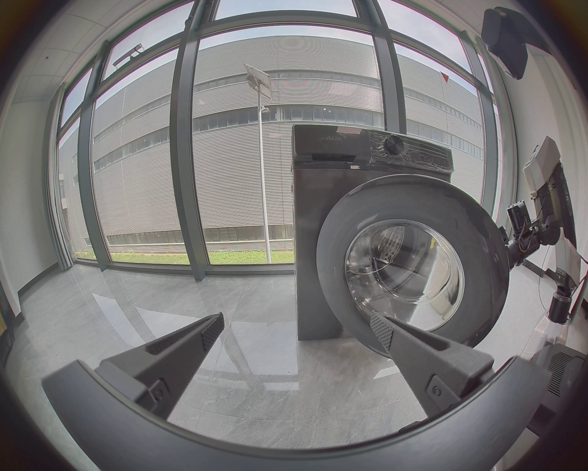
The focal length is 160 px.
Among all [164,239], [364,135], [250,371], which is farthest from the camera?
[164,239]

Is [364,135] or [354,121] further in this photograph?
[354,121]

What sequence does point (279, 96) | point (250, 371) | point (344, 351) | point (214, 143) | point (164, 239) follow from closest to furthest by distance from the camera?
point (250, 371) < point (344, 351) < point (279, 96) < point (214, 143) < point (164, 239)

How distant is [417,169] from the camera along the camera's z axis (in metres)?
0.389

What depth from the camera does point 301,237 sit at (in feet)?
1.510

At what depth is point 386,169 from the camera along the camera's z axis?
0.393m

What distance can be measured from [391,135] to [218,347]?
1030mm

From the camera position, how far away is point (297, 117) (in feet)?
2.901

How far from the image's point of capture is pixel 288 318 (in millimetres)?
775

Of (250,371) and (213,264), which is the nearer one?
(250,371)

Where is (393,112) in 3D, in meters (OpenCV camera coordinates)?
(0.662, -0.817, 0.781)

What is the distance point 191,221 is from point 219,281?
0.479 metres

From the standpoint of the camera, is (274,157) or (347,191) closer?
(347,191)

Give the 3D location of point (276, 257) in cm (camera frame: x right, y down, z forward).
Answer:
(-13.2, 16.7, 121.1)

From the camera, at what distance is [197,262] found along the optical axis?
104.8 cm

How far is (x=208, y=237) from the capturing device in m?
1.144

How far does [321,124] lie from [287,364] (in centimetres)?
83.2

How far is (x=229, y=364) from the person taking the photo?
51.9 cm

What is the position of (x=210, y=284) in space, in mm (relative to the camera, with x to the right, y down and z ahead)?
(-610, 356, 1057)

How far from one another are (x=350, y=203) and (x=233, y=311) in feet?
2.702

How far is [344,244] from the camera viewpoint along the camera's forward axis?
1.394 ft

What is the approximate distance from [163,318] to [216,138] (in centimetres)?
118.8

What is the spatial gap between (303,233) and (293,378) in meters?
0.544
